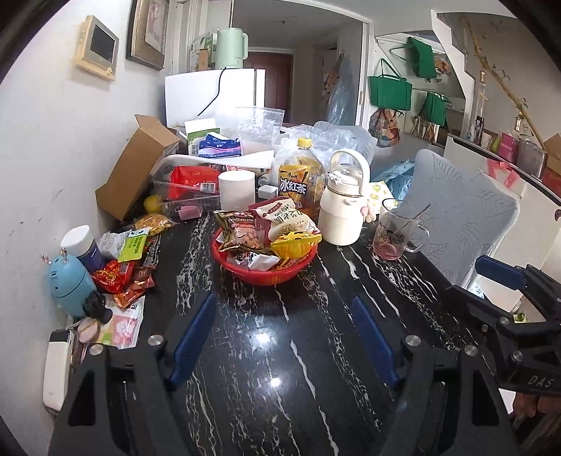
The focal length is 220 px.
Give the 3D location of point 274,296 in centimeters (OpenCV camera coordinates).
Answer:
(-1.0, 11.0, 34.5)

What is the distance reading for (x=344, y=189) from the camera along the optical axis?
15.54 inches

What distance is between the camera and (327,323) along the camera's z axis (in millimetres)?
302

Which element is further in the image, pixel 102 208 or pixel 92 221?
pixel 102 208

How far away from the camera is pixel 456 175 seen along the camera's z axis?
565mm

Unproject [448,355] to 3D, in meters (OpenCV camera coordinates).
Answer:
(0.066, 0.050, 0.058)

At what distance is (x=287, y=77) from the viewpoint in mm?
3276

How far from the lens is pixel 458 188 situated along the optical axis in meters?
0.553

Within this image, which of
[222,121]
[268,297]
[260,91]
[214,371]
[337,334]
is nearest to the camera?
[214,371]

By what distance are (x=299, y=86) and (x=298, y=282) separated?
3.760 meters

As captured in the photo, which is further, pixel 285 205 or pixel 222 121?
pixel 222 121

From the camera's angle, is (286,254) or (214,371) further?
(286,254)

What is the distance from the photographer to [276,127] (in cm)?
74.7

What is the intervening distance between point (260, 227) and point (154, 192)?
0.354 meters

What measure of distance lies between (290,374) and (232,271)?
0.545ft

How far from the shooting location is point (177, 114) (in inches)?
35.73

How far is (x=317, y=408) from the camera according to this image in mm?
193

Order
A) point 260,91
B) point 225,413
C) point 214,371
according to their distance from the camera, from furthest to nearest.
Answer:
point 260,91 → point 214,371 → point 225,413

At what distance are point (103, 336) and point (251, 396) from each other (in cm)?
24.5

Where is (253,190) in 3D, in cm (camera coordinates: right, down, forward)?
(-5.6, -7.6, 44.8)

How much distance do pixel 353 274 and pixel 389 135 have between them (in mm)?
1978

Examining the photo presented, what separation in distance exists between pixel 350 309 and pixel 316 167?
29.4 cm

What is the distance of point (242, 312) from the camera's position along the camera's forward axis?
31.5 cm
